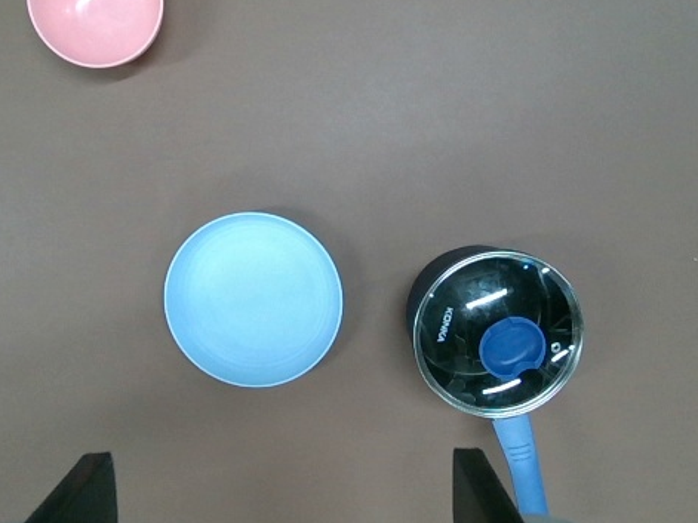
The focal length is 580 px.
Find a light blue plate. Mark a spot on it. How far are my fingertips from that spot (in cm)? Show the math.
Where the fingertips would meet: at (284, 461), depth: about 16.4 cm
Light blue plate: at (254, 286), depth: about 64.8 cm
Ahead = object depth - fingertip depth = 64.8 - 16.4 = 48.4 cm
Right of the fingertips: about -6.6 cm
Down from the fingertips: about -2.1 cm
Total distance = sqrt(ahead^2 + right^2 + down^2) = sqrt(48.4^2 + (-6.6)^2 + (-2.1)^2) = 48.9 cm
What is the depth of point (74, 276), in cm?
65.1
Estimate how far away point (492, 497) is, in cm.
12.1
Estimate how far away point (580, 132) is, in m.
0.623
